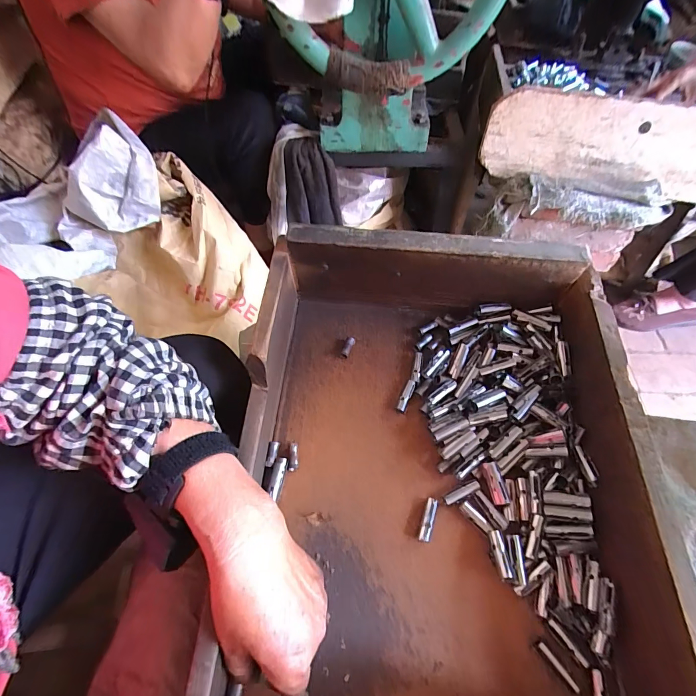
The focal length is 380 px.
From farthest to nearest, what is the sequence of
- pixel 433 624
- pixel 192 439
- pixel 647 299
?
pixel 647 299 → pixel 433 624 → pixel 192 439

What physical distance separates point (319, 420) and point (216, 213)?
0.48m

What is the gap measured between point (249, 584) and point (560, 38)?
4.979 ft

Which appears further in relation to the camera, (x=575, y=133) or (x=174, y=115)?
(x=174, y=115)

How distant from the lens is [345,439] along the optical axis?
1.275 ft

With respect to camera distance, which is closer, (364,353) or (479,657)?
(479,657)

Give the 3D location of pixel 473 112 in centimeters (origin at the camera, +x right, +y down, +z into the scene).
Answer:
(35.8, -67.3, 107.6)

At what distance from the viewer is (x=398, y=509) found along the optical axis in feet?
1.16

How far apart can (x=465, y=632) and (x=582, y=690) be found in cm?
8.8

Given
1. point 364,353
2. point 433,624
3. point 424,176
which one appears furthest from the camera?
point 424,176

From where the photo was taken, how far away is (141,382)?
0.930 feet

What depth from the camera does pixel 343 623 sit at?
313 mm

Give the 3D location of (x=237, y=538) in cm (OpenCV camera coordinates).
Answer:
(-7.2, 12.4, 24.6)

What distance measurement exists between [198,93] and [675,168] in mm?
932

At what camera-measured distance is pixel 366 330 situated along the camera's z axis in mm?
449

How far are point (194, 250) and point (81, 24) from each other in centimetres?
44.6

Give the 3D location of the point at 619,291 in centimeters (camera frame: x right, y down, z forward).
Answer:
(75.7, -15.8, 105.1)

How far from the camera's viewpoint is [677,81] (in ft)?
2.49

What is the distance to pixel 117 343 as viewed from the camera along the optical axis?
0.994 feet

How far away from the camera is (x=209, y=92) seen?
0.80 m

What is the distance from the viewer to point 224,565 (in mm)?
239

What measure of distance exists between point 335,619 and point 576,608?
198 millimetres

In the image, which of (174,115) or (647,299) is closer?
(174,115)
